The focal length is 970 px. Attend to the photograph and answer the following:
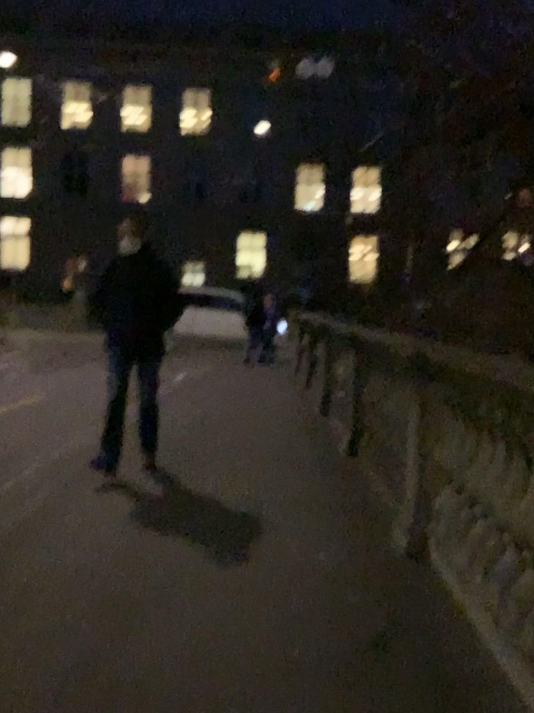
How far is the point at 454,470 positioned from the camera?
4.20m

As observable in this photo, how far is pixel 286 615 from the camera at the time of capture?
4017mm

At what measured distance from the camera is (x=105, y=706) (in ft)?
10.4

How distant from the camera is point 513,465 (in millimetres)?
3467

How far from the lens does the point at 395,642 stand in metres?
3.64

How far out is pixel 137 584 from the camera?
4523 mm

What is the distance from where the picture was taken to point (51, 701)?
321 cm

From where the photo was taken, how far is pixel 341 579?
4.52 meters
